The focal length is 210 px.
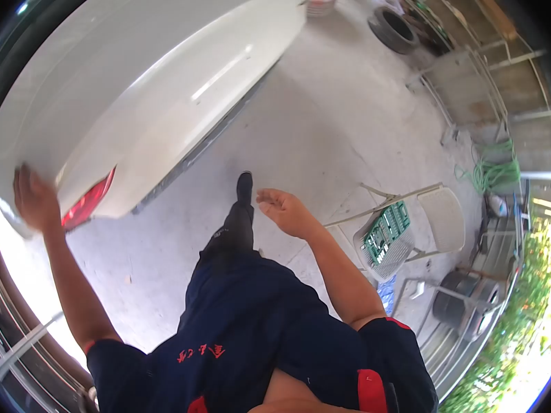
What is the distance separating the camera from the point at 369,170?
5.216 feet

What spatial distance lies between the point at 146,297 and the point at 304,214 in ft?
4.848

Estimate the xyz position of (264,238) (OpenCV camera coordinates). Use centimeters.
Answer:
(-6.9, 20.4, 135.1)

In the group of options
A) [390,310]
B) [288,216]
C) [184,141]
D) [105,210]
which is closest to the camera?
[288,216]

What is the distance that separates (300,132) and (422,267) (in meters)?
1.865

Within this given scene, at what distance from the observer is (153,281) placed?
1.265 metres

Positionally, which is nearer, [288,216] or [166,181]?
[288,216]

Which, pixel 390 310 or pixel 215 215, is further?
pixel 390 310

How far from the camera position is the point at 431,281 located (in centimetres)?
186.0

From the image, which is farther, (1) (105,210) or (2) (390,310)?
(2) (390,310)

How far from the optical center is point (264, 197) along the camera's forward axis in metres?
0.487

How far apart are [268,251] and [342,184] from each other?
2.447 ft

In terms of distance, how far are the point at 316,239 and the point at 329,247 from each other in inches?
1.24

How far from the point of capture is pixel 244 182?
50.19 inches

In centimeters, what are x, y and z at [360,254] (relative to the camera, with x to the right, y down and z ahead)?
(48.8, 27.3, 111.8)

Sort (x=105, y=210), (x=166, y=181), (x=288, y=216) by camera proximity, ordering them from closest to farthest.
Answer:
(x=288, y=216) < (x=105, y=210) < (x=166, y=181)

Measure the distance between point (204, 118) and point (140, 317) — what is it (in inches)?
62.79

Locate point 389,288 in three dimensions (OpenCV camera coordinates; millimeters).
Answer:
(1113, 785, 1726)

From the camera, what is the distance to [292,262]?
4.788 ft

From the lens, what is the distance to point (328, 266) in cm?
41.5

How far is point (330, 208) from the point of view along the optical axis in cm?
155.6

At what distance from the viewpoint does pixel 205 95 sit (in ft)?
1.729

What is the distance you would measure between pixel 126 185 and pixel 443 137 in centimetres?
296.9
